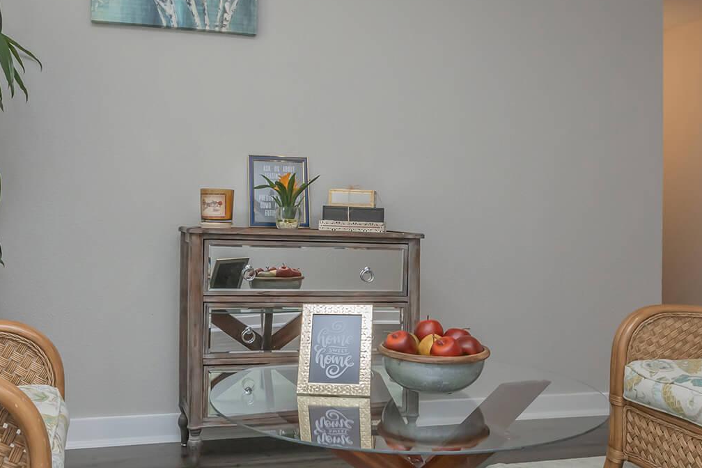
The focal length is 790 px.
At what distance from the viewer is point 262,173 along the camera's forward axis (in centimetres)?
333

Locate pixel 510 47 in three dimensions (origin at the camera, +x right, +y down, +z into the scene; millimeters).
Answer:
(761, -892, 3782)

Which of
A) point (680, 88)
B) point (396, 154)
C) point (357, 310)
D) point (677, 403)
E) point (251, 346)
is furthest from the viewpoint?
point (680, 88)

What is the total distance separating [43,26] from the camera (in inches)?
121

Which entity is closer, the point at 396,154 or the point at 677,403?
the point at 677,403

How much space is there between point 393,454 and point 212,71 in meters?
2.23

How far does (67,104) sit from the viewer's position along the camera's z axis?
3.11 m

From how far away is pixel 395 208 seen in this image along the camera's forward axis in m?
3.57

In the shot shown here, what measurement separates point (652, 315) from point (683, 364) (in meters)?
0.19

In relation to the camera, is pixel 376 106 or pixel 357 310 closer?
pixel 357 310

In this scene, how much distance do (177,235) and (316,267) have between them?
2.01 feet

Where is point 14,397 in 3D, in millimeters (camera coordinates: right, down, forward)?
(-538, 260, 1237)

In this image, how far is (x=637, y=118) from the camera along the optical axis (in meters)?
4.03

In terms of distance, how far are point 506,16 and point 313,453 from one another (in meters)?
2.21

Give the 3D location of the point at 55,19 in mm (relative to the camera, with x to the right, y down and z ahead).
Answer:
(-1177, -853, 3091)

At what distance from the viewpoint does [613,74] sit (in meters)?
3.97

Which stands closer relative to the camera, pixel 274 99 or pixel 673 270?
pixel 274 99

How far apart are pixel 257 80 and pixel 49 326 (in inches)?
52.3

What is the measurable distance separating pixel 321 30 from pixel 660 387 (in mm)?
2062

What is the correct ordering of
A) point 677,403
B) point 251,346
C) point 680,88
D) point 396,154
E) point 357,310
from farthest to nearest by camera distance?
point 680,88 > point 396,154 > point 251,346 > point 677,403 > point 357,310

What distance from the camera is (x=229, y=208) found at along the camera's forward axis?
10.5 ft

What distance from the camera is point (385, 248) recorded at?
3221 millimetres

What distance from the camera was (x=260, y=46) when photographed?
337 centimetres
